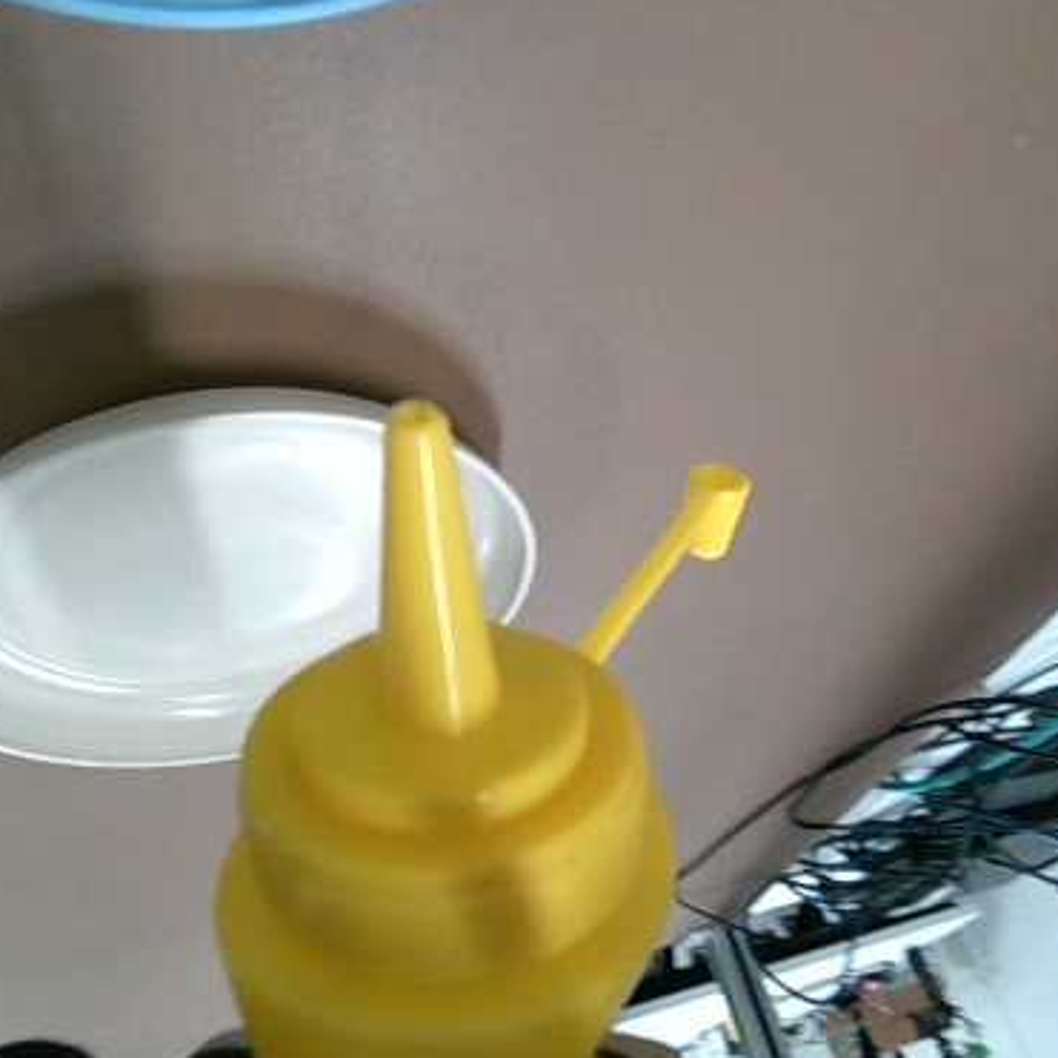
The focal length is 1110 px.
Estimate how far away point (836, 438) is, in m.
0.43
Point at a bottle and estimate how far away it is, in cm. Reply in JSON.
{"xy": [447, 870], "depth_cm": 8.8}
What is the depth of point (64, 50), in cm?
21.5
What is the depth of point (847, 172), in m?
0.31
